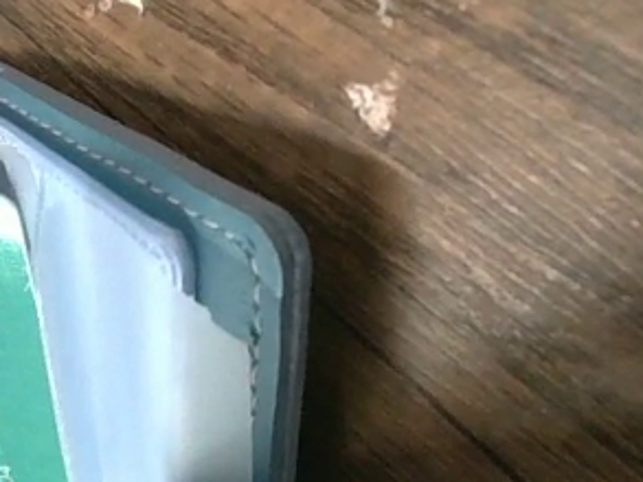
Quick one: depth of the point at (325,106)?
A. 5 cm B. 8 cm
B
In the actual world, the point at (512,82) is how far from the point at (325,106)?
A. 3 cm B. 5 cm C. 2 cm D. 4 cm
C
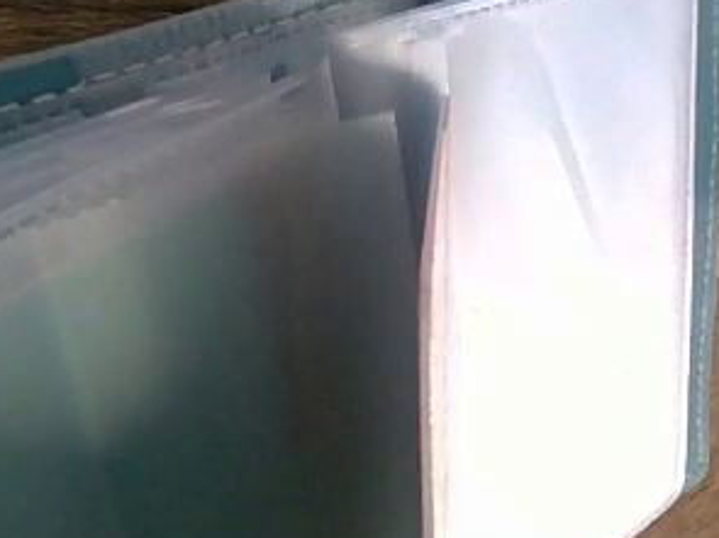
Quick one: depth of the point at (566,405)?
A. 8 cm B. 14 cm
B
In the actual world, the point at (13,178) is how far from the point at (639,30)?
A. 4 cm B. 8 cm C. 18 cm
B
